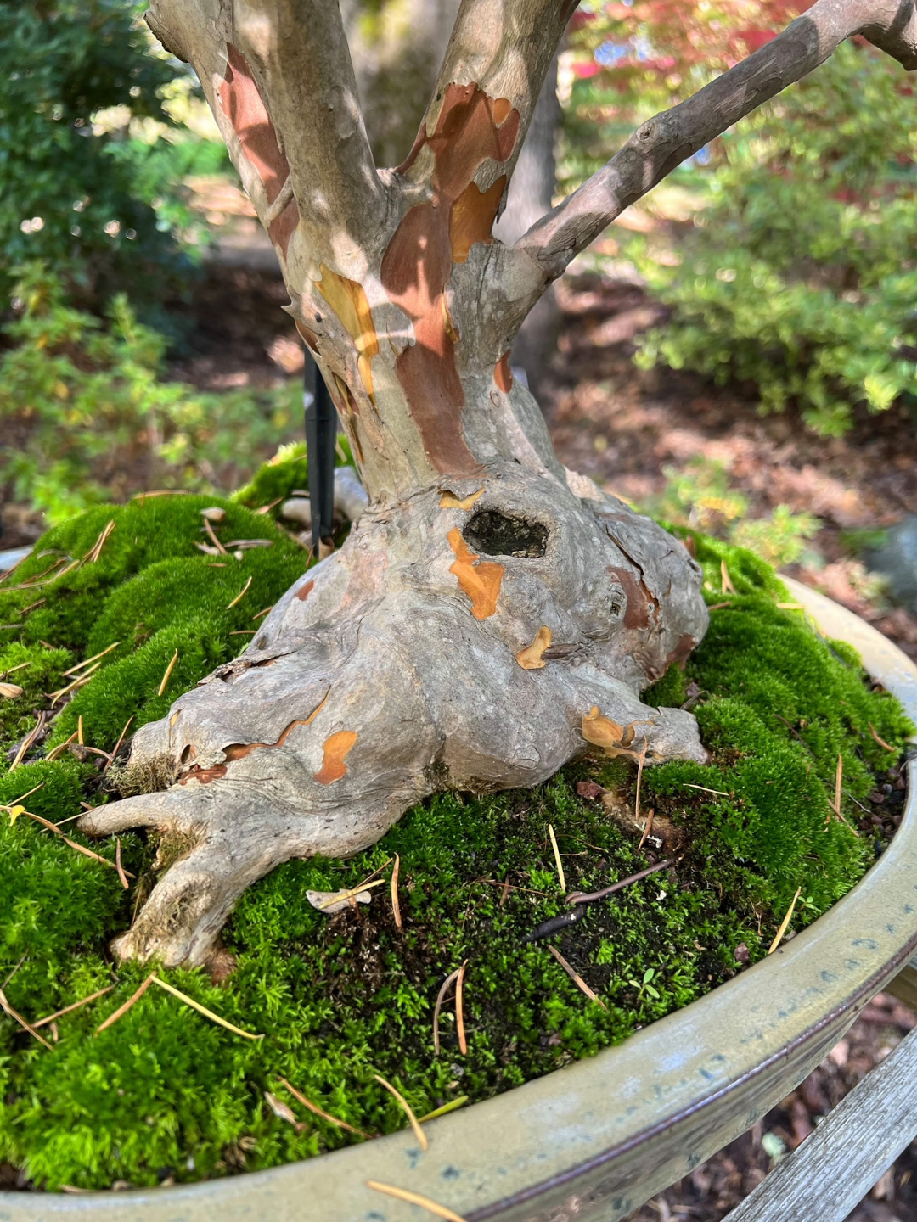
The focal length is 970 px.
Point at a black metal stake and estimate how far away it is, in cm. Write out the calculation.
Pixel: (319, 452)
Endpoints: (314, 361), (317, 547)
Span in the image = √((317 - 314)² + (547 - 361)²) = 186 px
Physical span ≈ 9.1 cm
Depth = focal length × physical span / span in the image = 970 × 9.1 / 186 = 47.5 cm
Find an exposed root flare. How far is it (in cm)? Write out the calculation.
Pixel: (408, 693)
Endpoints: (100, 835), (667, 541)
Span in the image = √((667 - 100)² + (835 - 541)²) = 639 px
Physical span ≈ 23.4 cm
Depth = focal length × physical span / span in the image = 970 × 23.4 / 639 = 35.5 cm
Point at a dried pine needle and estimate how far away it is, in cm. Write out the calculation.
Pixel: (75, 843)
Endpoints: (24, 810), (132, 877)
Span in the image = √((132 - 24)² + (877 - 810)²) = 127 px
Physical span ≈ 4.5 cm
Depth = focal length × physical span / span in the image = 970 × 4.5 / 127 = 34.4 cm
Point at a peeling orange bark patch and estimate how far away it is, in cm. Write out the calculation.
Pixel: (436, 255)
Endpoints: (433, 463), (466, 86)
Span in the image = √((466 - 433)² + (463 - 86)²) = 378 px
Physical span ≈ 14.6 cm
Depth = focal length × physical span / span in the image = 970 × 14.6 / 378 = 37.5 cm
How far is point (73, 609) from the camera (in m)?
0.470
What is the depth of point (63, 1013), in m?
0.291
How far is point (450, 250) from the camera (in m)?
0.379
